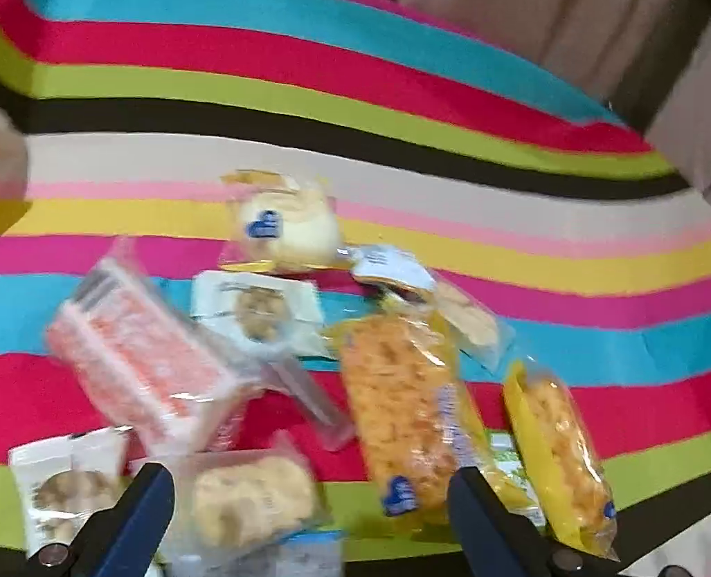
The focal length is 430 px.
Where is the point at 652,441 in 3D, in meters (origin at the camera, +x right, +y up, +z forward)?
(0.265, -0.118, 0.287)

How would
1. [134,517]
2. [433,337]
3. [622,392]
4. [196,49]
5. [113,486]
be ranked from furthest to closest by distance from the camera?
[196,49], [622,392], [433,337], [113,486], [134,517]

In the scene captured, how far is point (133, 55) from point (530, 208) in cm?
43.4

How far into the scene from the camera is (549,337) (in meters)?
0.32

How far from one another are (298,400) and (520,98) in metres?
0.48

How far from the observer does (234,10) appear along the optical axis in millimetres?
370

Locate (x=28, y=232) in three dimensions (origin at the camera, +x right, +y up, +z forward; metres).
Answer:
(-0.219, 0.049, 0.226)

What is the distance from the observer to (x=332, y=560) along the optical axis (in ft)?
0.48

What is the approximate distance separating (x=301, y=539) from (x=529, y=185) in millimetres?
429

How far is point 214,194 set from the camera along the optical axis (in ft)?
1.00

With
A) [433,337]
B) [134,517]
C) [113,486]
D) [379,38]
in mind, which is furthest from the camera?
[379,38]

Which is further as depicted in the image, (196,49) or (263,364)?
(196,49)

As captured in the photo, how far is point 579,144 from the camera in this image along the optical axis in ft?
1.61

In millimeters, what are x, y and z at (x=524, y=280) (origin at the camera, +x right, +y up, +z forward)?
(151, 11, 359)

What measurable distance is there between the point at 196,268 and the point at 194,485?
150mm

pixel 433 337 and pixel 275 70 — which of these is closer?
pixel 433 337

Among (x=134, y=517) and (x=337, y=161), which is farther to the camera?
(x=337, y=161)

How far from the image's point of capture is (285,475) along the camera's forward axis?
0.15 m

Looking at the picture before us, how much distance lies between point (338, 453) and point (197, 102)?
0.33 metres

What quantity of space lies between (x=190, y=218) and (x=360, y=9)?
1.050ft

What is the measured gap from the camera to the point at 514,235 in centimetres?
39.7

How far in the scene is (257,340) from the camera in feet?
0.70

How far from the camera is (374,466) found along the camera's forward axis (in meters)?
0.17
